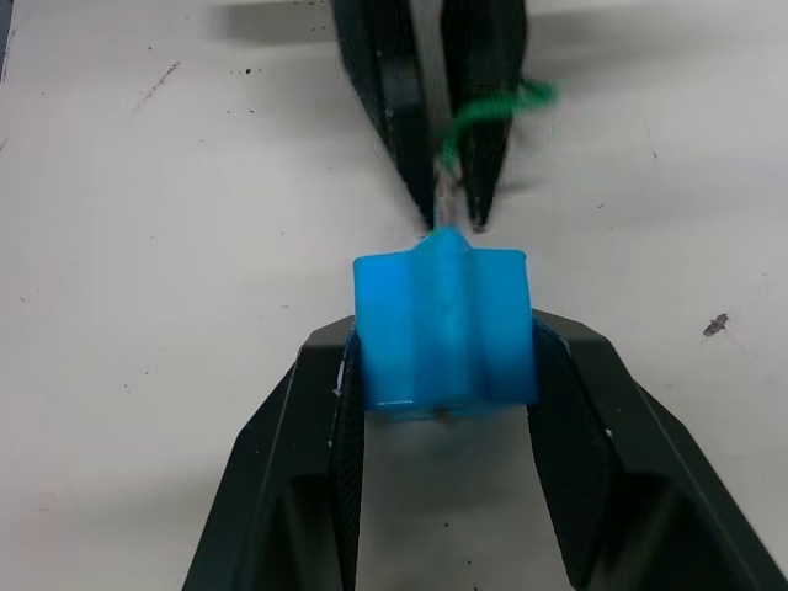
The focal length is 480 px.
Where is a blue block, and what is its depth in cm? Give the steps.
Location: (445, 329)
Endpoints: (356, 328), (530, 316)
Size in the image = √((530 − 356)² + (328 − 316)²) = 174 px
Real size ≈ 3.0 cm
Distance = focal length × real size ÷ size in the image = 480 × 3.0 ÷ 174 = 8.3 cm
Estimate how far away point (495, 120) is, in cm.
10.3
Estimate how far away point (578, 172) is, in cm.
11.4
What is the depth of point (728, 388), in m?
0.097
